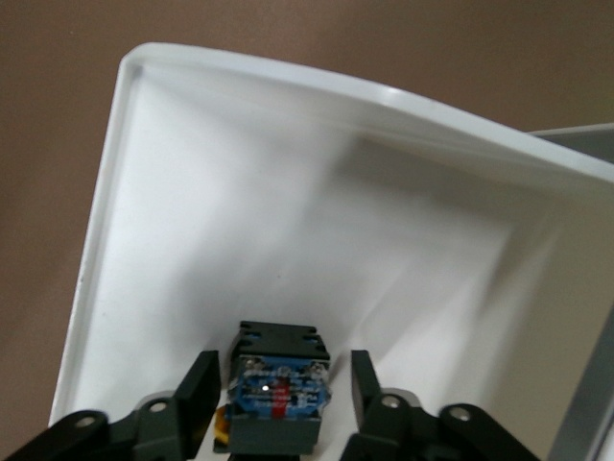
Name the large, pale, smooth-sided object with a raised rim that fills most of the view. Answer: A white plastic bin
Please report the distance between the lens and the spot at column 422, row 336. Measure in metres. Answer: about 0.172 metres
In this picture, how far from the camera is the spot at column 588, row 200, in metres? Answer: about 0.130 metres
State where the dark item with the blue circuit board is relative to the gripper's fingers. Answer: The dark item with the blue circuit board is between the two gripper fingers.
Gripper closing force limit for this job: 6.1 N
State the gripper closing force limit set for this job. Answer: The gripper closing force limit is 6.1 N.
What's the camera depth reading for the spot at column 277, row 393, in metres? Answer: about 0.132 metres
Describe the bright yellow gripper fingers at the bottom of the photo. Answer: The gripper fingers are black, not yellow.
